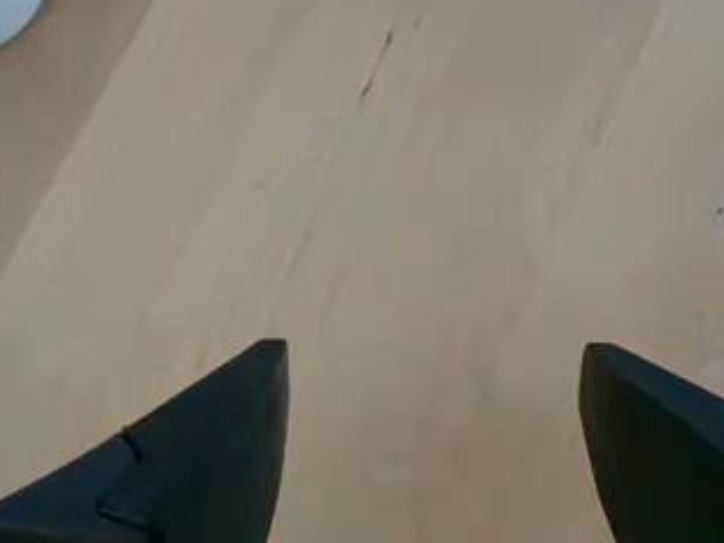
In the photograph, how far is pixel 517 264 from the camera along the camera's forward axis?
20.2 cm

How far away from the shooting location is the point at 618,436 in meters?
0.093

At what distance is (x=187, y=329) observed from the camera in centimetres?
21.1

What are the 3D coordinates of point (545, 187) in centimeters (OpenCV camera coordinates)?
(5.0, -2.3, 20.4)

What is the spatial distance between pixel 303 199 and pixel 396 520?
0.294ft

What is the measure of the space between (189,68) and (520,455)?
0.145 m

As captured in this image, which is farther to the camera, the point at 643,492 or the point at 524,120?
the point at 524,120

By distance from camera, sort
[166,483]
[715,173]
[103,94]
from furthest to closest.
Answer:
[103,94]
[715,173]
[166,483]

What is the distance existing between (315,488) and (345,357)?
3.5 centimetres

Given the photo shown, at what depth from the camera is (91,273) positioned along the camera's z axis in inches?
8.57

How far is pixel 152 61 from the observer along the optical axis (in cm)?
22.7

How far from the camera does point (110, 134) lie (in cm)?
22.4

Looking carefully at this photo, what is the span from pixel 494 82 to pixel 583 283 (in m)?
0.061

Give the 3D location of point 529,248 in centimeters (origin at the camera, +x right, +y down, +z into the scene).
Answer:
(4.5, -0.6, 20.2)

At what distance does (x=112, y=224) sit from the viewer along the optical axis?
219mm

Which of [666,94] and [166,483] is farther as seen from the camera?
[666,94]

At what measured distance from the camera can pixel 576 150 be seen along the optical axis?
205mm

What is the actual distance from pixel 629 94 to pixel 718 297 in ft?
0.195

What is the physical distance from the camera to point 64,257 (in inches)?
8.65

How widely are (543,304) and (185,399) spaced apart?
0.133 metres

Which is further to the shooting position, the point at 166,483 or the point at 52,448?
the point at 52,448

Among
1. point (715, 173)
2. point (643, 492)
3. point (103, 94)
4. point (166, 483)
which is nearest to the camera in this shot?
point (166, 483)

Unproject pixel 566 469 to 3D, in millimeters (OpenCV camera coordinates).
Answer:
(52, 50, 192)
